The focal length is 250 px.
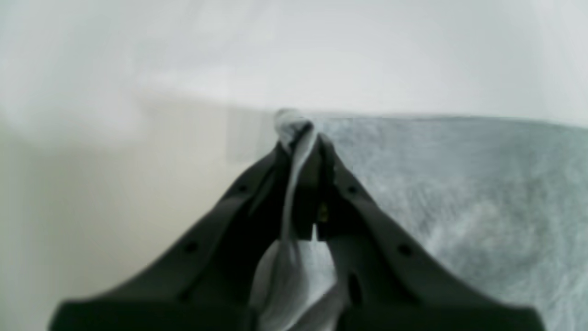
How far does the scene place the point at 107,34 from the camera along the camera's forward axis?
146 mm

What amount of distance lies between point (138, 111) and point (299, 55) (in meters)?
0.100

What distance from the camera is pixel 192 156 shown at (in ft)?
0.440

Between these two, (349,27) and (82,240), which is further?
(349,27)

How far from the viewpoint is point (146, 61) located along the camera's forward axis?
145 millimetres

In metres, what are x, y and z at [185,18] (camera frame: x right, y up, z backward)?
(-0.070, 0.093, -0.154)

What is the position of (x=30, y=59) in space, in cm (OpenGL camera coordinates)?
(-15.2, 6.2, -13.7)

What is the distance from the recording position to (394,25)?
0.171 meters

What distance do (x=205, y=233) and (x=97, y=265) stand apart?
0.303 ft

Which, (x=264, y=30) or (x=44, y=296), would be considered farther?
(x=264, y=30)

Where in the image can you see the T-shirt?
[459,193]

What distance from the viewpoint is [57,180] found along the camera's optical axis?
12.5 centimetres

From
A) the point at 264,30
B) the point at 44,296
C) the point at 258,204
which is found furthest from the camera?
the point at 264,30

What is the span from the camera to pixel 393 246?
0.063 meters

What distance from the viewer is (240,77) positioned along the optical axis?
0.149 meters

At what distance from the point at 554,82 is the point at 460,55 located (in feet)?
0.247

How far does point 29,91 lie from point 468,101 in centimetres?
25.8

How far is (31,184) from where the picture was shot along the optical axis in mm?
123
